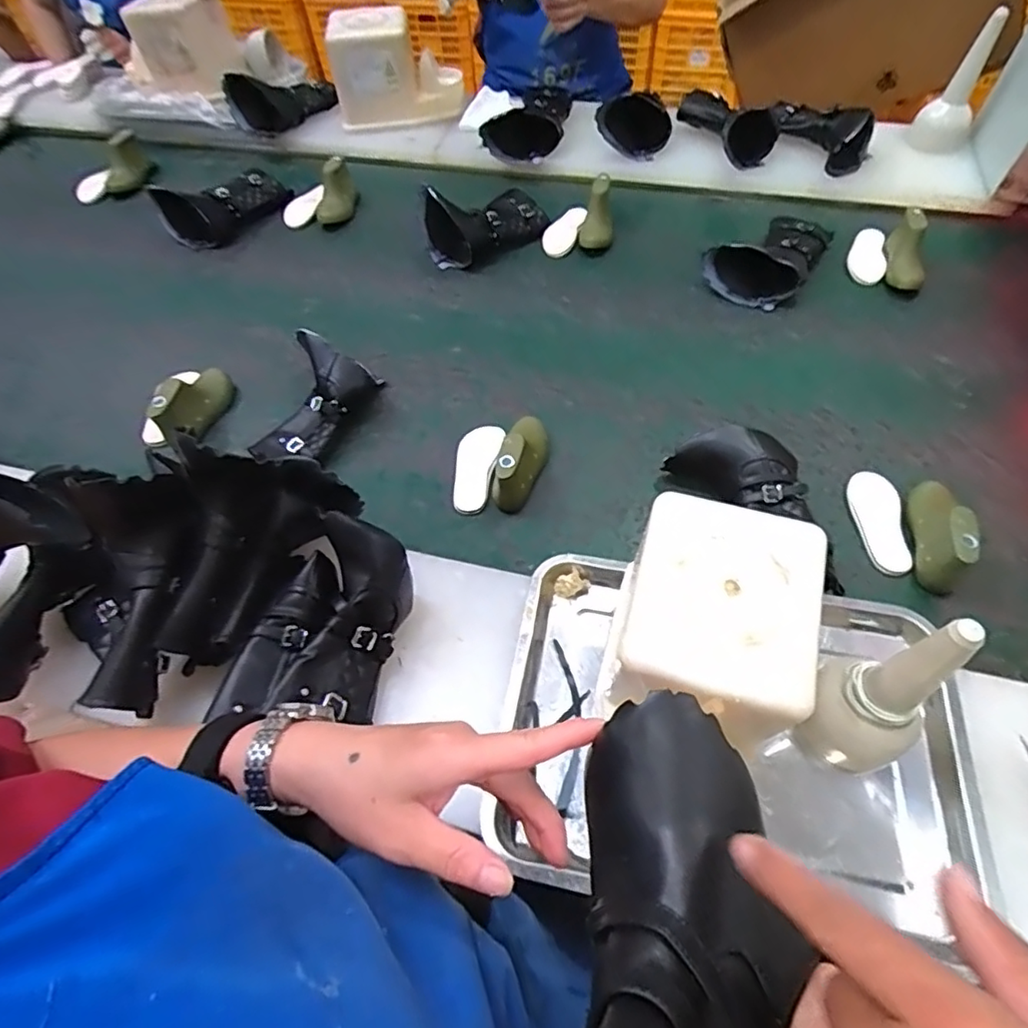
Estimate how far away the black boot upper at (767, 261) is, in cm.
93.4
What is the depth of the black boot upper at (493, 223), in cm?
96.7
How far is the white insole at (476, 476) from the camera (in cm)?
74.9
